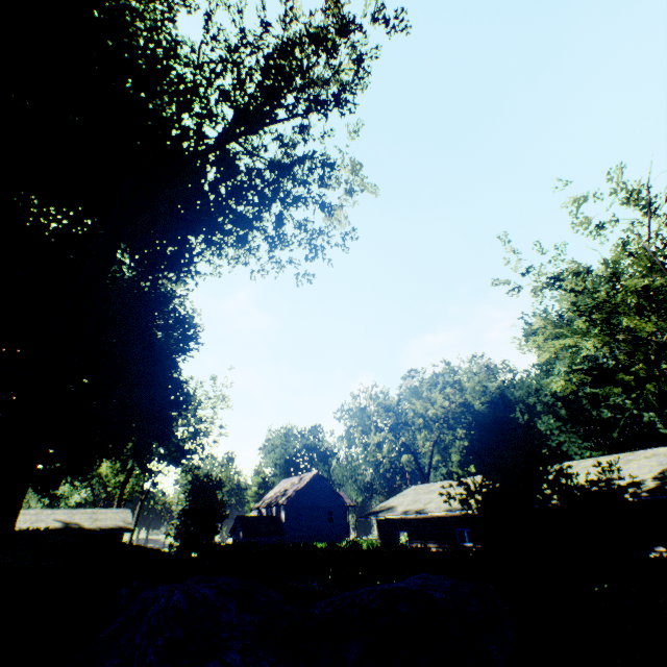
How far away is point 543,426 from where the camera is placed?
2293 inches

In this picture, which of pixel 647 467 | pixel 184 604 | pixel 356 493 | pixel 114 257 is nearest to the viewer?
pixel 184 604

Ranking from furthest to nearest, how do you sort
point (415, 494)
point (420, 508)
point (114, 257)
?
point (415, 494), point (420, 508), point (114, 257)

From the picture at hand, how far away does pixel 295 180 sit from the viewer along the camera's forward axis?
17.9 m

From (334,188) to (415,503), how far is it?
21.4m

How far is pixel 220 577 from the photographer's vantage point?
5.37 metres

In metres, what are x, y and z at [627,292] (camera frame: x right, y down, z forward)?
(20.53, -2.87, 23.25)

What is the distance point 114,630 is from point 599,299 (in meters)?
31.0

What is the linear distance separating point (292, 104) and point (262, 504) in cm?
5284

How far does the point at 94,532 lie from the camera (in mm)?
30250

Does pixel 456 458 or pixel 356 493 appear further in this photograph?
pixel 356 493

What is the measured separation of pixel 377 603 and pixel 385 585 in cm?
56

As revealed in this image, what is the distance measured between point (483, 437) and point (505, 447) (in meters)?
0.51

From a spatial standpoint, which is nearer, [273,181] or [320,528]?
[273,181]

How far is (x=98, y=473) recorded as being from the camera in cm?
6700

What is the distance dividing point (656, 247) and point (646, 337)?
31.6ft

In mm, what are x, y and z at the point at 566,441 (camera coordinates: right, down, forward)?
(38807, 17971, 55562)

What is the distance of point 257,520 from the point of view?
146 feet

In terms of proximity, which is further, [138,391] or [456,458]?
[456,458]

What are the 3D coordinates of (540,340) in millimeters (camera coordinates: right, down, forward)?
(17097, 560, 27562)

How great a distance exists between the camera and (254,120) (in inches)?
390

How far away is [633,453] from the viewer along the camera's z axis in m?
17.7

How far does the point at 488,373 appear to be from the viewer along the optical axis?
67688mm
